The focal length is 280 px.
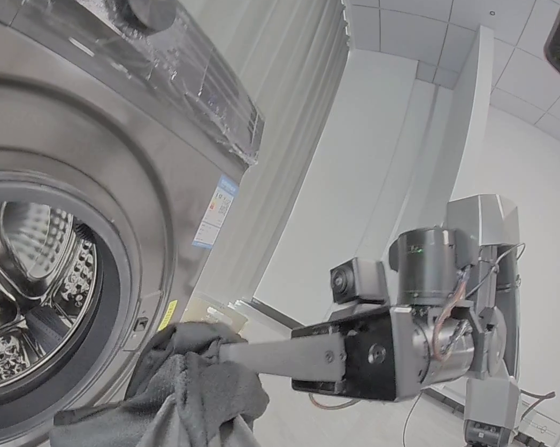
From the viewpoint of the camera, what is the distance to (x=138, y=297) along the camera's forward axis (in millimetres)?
318

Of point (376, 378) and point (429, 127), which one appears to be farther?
point (429, 127)

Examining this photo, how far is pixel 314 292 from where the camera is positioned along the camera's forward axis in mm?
2490

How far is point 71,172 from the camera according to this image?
187mm

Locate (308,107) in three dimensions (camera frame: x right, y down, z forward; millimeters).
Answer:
(249, -886, 2119)

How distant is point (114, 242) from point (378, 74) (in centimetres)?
309.0

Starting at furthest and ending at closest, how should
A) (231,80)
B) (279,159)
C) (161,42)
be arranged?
(279,159), (231,80), (161,42)

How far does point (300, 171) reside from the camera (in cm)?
249.4

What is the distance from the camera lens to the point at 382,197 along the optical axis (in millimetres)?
2510

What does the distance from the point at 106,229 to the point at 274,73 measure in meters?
1.499

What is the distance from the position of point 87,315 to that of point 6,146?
10.82 inches

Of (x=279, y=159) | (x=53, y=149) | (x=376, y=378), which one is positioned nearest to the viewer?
(x=376, y=378)

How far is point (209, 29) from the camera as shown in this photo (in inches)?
36.19

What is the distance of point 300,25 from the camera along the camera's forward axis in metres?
1.564

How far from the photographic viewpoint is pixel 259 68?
1312 millimetres

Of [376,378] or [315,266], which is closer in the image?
[376,378]

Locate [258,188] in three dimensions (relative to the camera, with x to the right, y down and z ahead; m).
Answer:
(-0.133, -0.226, 1.792)

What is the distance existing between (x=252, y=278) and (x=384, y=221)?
1.254m

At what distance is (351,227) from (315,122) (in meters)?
0.944

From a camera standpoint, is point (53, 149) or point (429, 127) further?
point (429, 127)

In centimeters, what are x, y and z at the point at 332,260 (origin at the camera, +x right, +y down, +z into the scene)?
(46.3, 32.0, 248.6)

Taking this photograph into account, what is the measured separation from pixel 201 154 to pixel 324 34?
7.145 feet

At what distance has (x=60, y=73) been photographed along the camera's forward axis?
0.142 m
